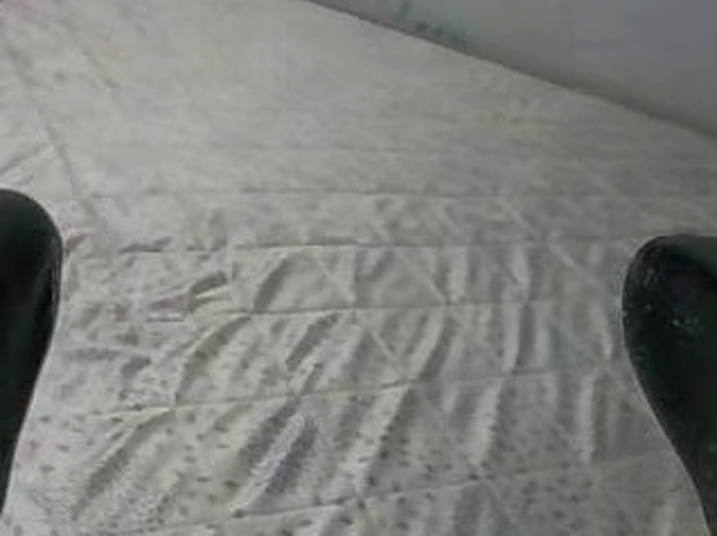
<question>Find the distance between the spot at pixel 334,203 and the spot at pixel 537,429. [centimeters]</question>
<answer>30.8</answer>
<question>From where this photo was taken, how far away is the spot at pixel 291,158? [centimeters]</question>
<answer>95.0</answer>
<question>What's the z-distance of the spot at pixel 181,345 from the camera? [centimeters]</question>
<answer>66.2</answer>
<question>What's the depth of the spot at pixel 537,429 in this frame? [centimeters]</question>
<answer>69.2</answer>
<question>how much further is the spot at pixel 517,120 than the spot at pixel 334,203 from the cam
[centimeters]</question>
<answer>30.3</answer>
